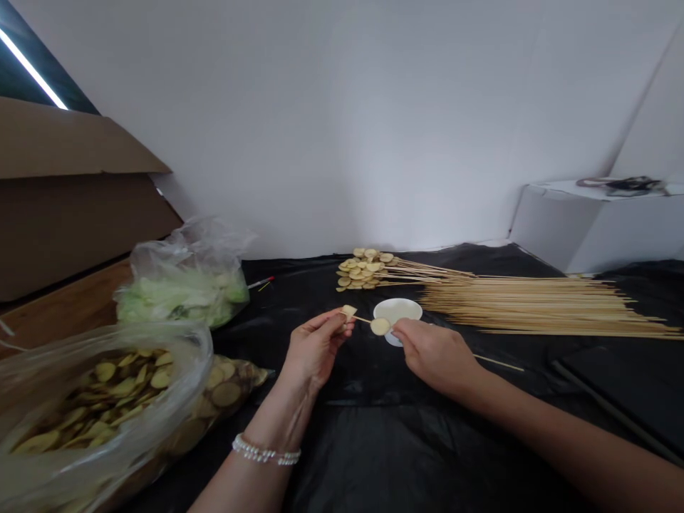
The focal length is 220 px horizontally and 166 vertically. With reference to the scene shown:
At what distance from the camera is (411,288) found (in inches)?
19.46

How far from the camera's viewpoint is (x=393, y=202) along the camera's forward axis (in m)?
0.68

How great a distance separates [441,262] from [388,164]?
1.356 feet

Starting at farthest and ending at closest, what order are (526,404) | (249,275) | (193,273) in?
(249,275), (193,273), (526,404)

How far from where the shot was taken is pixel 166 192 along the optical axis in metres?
0.62

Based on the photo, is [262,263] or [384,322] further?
[262,263]

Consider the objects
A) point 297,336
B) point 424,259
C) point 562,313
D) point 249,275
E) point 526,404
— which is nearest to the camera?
point 526,404

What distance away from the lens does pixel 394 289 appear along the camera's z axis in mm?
504

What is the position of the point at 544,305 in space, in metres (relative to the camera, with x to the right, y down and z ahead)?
(0.362, 0.115, 0.357)

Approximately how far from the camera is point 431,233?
2.246 feet

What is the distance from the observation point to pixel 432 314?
0.40m

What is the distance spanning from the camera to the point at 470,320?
1.216ft

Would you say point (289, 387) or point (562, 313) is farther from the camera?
point (562, 313)

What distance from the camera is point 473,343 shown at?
32.7cm

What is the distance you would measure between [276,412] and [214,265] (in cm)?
34.3

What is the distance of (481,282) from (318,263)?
1.537 ft

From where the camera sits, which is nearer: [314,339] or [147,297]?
[314,339]

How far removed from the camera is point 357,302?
48.4 cm

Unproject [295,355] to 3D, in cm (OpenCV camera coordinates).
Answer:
(-5.3, 15.2, 26.3)

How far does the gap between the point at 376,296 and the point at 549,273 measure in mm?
402

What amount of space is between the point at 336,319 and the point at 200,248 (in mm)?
322

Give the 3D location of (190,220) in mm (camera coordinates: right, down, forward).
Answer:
(-275, -87, 441)

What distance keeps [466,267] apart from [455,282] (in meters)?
0.10
